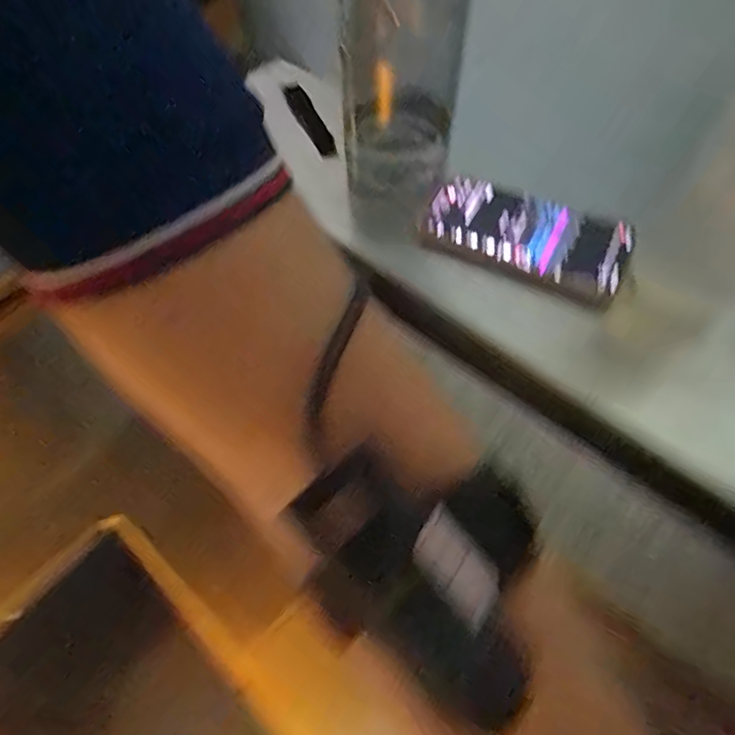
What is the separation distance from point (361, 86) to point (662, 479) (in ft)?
1.128

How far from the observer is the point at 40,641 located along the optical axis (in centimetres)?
57.9

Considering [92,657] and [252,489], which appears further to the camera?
[92,657]

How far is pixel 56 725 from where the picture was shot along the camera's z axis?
53.6 centimetres

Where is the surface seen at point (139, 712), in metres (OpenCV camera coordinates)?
(-0.265, 0.401, 0.576)

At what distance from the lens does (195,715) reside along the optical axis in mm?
593

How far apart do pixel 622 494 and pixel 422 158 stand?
0.968 feet

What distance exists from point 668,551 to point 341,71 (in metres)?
0.397

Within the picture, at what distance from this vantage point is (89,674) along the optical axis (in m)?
0.582

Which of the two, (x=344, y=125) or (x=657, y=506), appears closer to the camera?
(x=657, y=506)

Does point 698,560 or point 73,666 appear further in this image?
point 73,666

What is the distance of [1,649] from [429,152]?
2.270 ft

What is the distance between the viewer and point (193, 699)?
1.981ft

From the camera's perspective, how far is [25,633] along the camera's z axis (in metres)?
0.576

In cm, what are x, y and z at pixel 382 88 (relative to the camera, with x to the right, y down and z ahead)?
(1.1, -20.6, 36.5)

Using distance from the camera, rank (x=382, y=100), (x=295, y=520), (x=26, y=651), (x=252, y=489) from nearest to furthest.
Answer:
(x=295, y=520) → (x=252, y=489) → (x=382, y=100) → (x=26, y=651)

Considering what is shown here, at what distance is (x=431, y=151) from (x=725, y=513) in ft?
1.071

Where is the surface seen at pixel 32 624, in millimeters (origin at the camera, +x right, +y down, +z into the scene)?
(-395, 303, 585)

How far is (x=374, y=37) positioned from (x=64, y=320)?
0.918 feet

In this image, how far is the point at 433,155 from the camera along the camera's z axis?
15.97 inches

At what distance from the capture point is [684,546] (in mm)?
303

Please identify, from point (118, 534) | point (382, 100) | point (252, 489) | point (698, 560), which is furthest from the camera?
point (382, 100)

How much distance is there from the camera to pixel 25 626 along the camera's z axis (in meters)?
0.582
